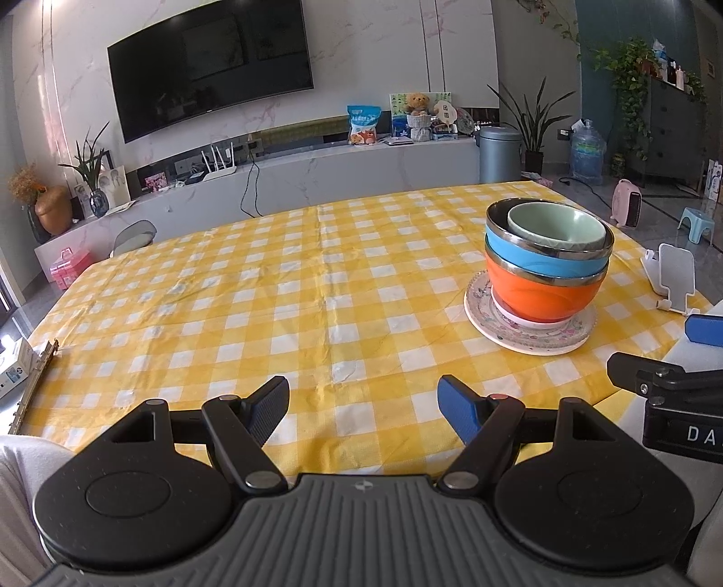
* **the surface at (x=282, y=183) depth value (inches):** 68
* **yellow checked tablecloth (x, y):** (x=271, y=293)
